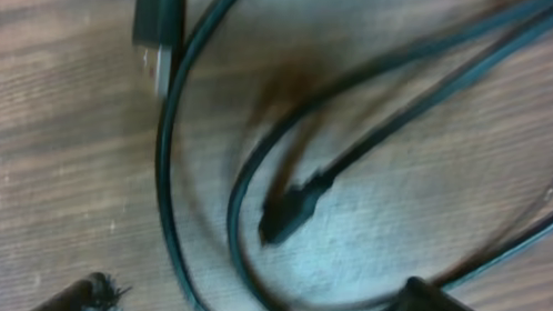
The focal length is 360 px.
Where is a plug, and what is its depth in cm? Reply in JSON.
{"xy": [160, 7], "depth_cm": 10.1}
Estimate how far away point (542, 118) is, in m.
0.12
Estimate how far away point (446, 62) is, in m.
0.11
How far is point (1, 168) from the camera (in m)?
0.12
